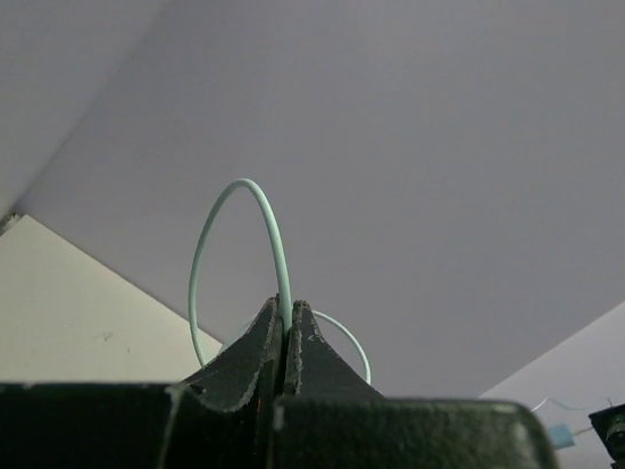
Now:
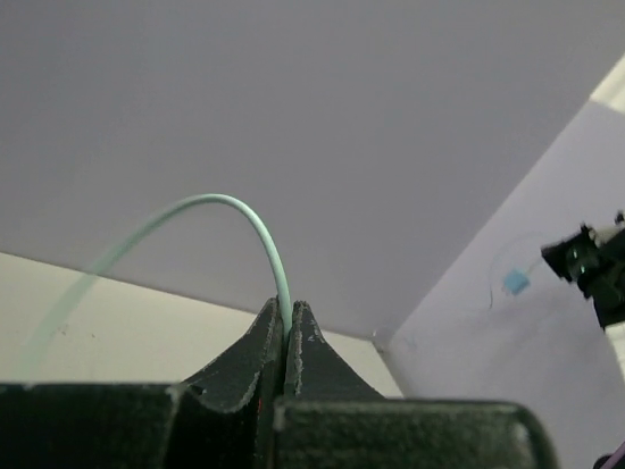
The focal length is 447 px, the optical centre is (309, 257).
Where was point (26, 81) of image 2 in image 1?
[152, 113]
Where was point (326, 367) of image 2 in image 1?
on the gripper
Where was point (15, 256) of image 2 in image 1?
[82, 251]
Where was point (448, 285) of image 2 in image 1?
hidden
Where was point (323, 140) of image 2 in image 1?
[385, 235]
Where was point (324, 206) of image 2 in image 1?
[367, 294]
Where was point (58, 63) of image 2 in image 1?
[183, 106]
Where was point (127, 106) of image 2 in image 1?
[225, 156]
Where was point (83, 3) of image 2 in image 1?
[221, 68]
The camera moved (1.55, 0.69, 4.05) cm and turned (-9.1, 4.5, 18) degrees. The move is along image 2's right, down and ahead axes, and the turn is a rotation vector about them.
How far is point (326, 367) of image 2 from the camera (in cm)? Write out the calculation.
Same point in image 1: it moves with the camera, so can't triangulate
Estimated depth ≈ 8.9 cm
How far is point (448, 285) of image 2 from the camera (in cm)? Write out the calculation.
Same point in image 1: hidden, so can't triangulate
Estimated depth ≈ 130.7 cm
